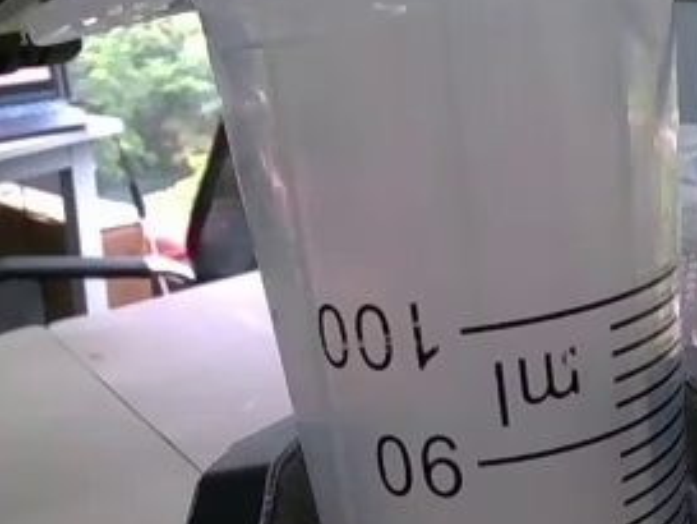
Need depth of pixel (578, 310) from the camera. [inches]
Roughly 2.8 in.
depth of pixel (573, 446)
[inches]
Roughly 2.9 in.
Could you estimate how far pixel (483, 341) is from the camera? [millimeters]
Roughly 72 mm.
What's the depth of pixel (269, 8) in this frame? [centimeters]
Roughly 7.2 cm.
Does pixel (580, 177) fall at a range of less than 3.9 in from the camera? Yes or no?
Yes.
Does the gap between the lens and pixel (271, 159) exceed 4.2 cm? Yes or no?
Yes.
